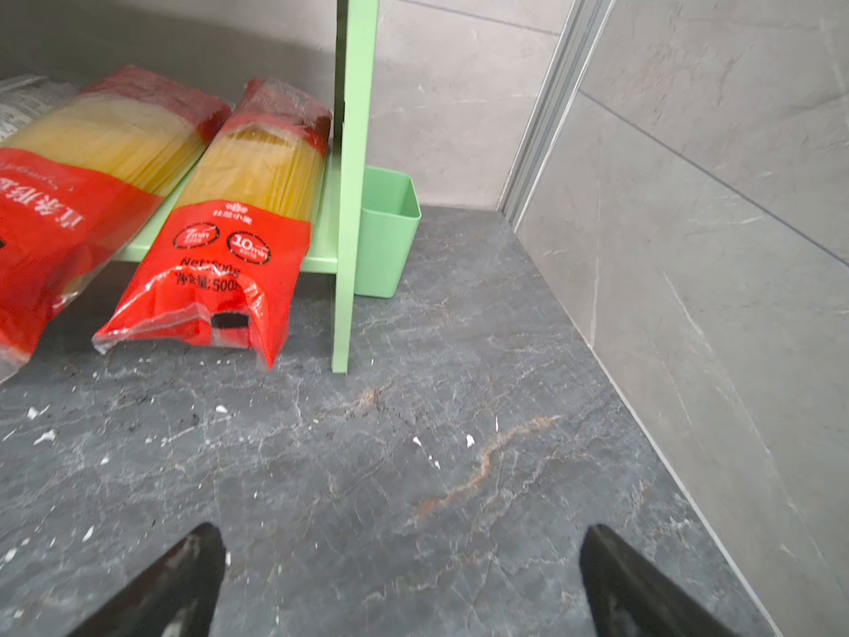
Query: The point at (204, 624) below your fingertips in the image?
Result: Yes.
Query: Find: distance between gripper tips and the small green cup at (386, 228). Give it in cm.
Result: Approximately 28 centimeters.
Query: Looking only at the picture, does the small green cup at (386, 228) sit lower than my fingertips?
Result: No.
